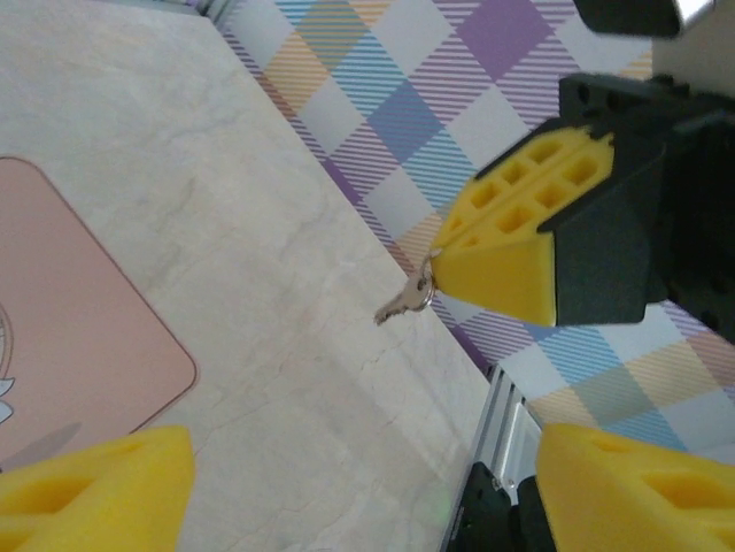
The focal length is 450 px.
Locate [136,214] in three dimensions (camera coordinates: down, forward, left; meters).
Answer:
(-0.057, 0.409, 0.205)

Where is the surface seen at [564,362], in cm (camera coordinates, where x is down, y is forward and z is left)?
(13.4, 70.4, -31.9)

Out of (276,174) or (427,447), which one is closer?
(427,447)

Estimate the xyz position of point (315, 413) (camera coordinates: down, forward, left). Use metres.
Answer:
(0.132, 0.437, 0.044)

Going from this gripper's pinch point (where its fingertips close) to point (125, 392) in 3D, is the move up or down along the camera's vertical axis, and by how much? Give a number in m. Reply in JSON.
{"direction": "down", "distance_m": 0.027}

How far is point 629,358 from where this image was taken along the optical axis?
2.164 feet

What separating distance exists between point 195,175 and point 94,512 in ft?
1.549

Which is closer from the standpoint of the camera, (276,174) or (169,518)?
(169,518)

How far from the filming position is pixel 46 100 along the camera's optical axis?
404 mm

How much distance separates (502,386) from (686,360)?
256 mm

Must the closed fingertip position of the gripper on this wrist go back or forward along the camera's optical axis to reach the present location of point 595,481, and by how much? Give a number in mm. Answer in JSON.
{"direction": "back", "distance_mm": 21}

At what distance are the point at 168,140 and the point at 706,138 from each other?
0.484m

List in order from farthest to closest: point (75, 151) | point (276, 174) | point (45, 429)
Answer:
point (276, 174), point (75, 151), point (45, 429)

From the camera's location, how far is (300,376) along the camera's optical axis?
17.61 inches

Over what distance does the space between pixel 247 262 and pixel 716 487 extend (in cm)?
44.5

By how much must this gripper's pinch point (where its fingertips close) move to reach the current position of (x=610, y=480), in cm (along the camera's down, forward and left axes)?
(-0.5, -2.5, -3.7)

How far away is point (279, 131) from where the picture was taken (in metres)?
0.648

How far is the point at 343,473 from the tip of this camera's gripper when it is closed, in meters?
0.364

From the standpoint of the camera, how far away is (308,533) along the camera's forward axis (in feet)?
1.208

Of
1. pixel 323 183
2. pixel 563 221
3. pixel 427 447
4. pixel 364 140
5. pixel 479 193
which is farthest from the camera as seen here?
pixel 364 140

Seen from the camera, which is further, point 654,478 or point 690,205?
point 690,205

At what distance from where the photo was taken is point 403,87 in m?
0.653

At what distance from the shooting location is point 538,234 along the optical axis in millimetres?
126

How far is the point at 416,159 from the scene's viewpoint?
0.683 metres

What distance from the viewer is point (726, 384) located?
619mm

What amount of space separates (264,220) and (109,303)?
0.922ft

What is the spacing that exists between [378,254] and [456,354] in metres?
0.189
